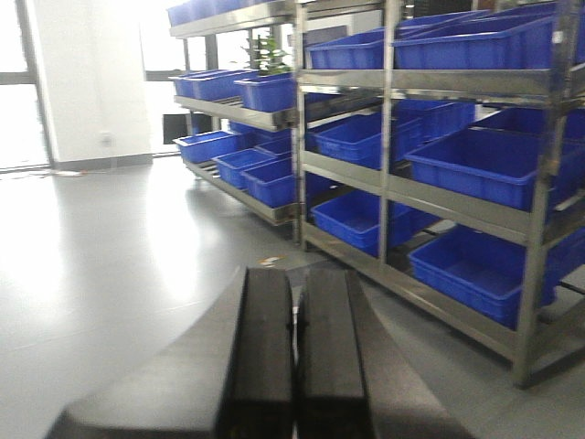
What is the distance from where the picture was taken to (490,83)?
55.81 inches

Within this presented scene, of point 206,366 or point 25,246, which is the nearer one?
point 206,366

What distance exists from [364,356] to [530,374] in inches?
69.81

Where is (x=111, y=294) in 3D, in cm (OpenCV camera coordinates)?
(-77.0, 43.7, 211.6)

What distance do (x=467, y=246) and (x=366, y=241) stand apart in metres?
0.447

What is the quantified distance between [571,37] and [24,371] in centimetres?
196.2

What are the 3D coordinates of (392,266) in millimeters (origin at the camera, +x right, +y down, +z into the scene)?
(508, 298, 2018)

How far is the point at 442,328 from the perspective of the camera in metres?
1.826

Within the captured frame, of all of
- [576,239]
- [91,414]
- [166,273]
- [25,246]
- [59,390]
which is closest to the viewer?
[91,414]

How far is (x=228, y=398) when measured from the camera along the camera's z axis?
7.0cm

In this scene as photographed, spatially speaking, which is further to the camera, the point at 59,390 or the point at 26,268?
the point at 26,268

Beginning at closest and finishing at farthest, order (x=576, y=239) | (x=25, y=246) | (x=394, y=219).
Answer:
(x=576, y=239) → (x=394, y=219) → (x=25, y=246)

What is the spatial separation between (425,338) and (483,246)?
1.585 ft

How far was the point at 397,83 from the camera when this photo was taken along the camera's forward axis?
1.728 metres

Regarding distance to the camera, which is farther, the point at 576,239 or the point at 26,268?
the point at 26,268

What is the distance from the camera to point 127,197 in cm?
366.9

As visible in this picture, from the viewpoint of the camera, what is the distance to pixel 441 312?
1.757 m

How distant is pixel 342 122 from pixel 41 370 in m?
1.771

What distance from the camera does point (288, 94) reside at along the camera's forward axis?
2.507 meters

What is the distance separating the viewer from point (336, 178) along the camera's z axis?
2233mm

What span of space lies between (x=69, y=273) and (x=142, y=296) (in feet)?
1.615

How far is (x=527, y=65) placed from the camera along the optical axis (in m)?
1.397

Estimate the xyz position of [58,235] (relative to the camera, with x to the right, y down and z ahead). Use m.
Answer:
(-1.364, 0.223, 2.851)
